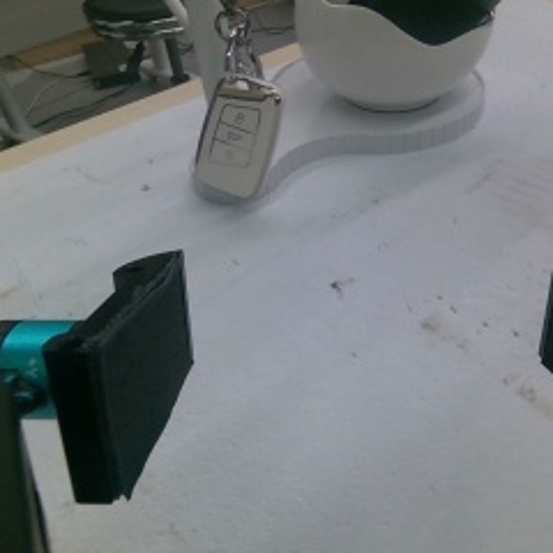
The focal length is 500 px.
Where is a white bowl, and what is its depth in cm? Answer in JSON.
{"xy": [388, 72], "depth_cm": 31.2}
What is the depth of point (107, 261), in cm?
27.5
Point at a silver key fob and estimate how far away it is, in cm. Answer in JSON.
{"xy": [238, 134], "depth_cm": 28.3}
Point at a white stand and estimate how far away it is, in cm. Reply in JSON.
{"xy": [328, 130], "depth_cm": 33.9}
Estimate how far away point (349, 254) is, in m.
0.270
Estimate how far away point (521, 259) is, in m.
0.262
